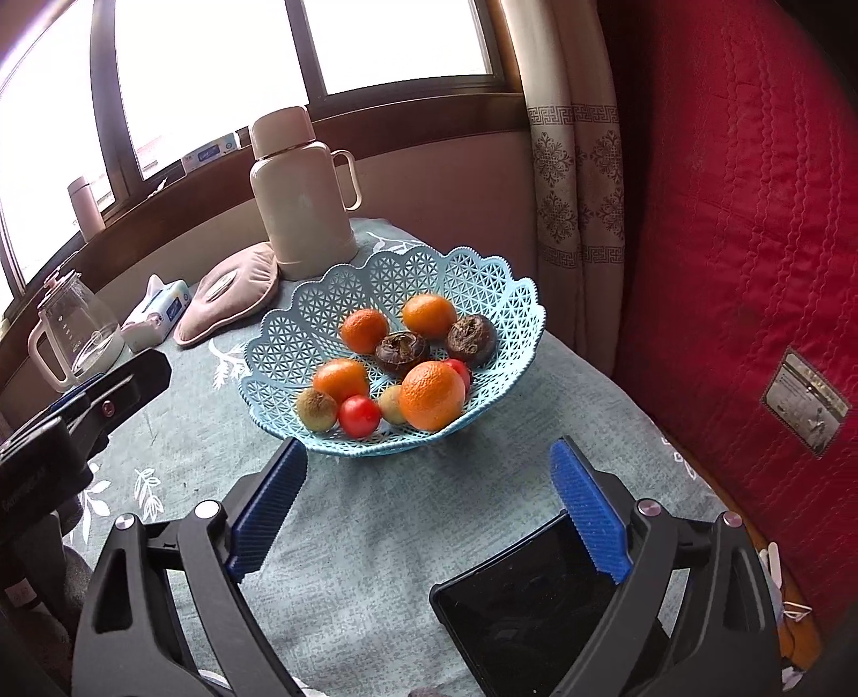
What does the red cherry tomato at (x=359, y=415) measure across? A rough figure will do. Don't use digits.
One inch
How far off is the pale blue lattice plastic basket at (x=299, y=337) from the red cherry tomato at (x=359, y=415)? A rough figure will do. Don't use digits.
Five inches
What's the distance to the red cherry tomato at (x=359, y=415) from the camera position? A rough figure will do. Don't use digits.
Eight inches
